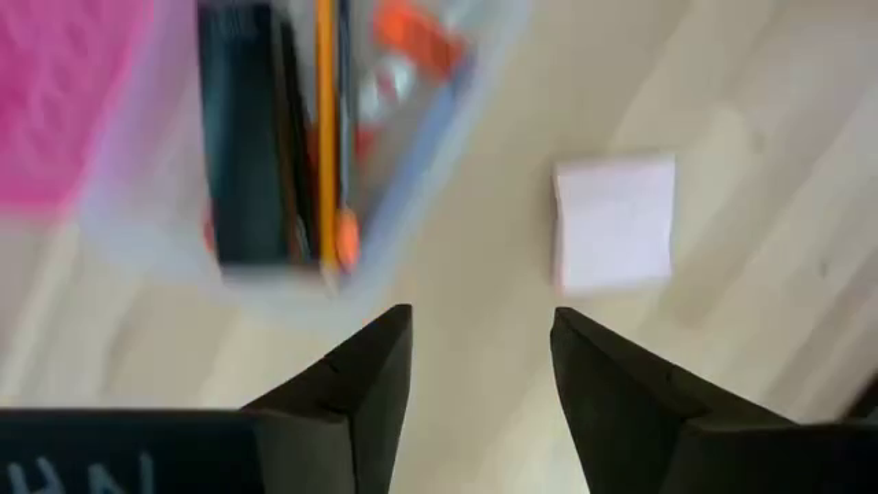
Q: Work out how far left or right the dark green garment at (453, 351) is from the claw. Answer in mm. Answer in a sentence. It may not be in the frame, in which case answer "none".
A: none
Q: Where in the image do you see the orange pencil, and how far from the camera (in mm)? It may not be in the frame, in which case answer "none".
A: (327, 124), 213 mm
